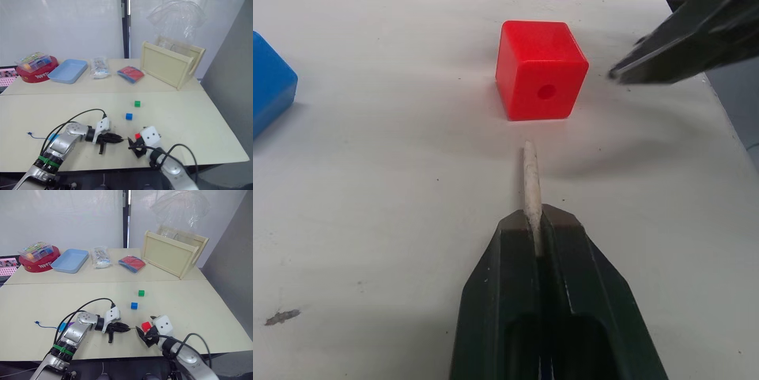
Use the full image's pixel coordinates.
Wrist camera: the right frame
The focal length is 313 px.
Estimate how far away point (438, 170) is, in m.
0.119
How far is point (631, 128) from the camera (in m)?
0.149
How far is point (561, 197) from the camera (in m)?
0.118
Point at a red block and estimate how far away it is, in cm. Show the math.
Location: (539, 70)
Opposite edges: (541, 21), (541, 120)
Size in the image = 120 - 21 = 99 px
Physical size ≈ 4.1 cm
Depth = focal length * physical size / size in the image = 313 * 4.1 / 99 = 13.0 cm
